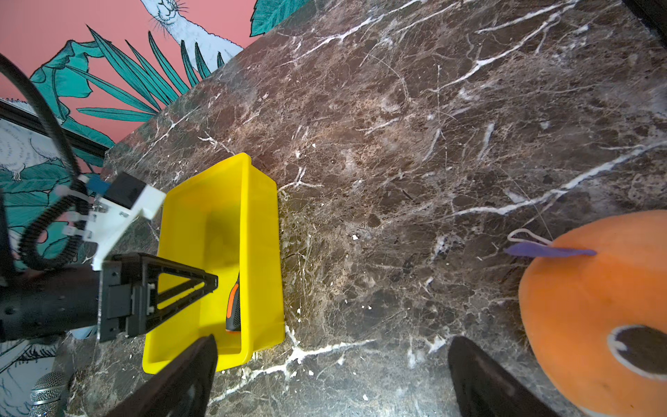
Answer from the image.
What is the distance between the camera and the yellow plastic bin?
About 40.6 cm.

